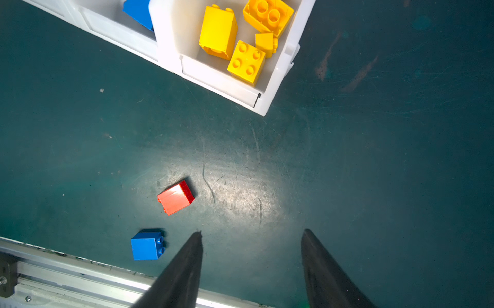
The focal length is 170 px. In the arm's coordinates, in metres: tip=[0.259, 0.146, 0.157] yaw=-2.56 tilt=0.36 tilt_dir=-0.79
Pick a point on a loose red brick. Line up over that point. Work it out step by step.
Loose red brick: at (175, 198)
Going straight down, the gripper lands at: (255, 175)
Gap right in the image ≈ -0.110 m
Gap up in the image ≈ -0.031 m
Image right, in the arm's axes = (cos(yaw), sin(yaw)) = (cos(-2.56), sin(-2.56)) = (-0.836, -0.549)
Image up, in the arm's axes = (-sin(yaw), cos(yaw)) = (0.549, -0.836)
Move = gap right × image right + gap up × image up = -0.110 × (-0.836, -0.549) + (-0.031) × (0.549, -0.836) = (0.075, 0.086) m
New position = tip + move = (0.259, 0.146) + (0.075, 0.086) = (0.334, 0.232) m
Distance to move = √(0.075² + 0.086²) = 0.114 m
Lined up before the move (within 0.02 m)? 0.114 ≥ 0.02, so no
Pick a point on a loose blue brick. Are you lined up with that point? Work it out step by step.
Loose blue brick: at (145, 245)
Going straight down, the gripper lands at: (255, 175)
Gap right in the image ≈ -0.158 m
Gap up in the image ≈ -0.100 m
Image right, in the arm's axes = (cos(yaw), sin(yaw)) = (cos(-2.56), sin(-2.56)) = (-0.836, -0.549)
Image up, in the arm's axes = (-sin(yaw), cos(yaw)) = (0.549, -0.836)
Move = gap right × image right + gap up × image up = -0.158 × (-0.836, -0.549) + (-0.100) × (0.549, -0.836) = (0.077, 0.170) m
New position = tip + move = (0.259, 0.146) + (0.077, 0.170) = (0.336, 0.316) m
Distance to move = √(0.077² + 0.170²) = 0.187 m
Lined up (within 0.02 m)? 0.187 ≥ 0.02, so no
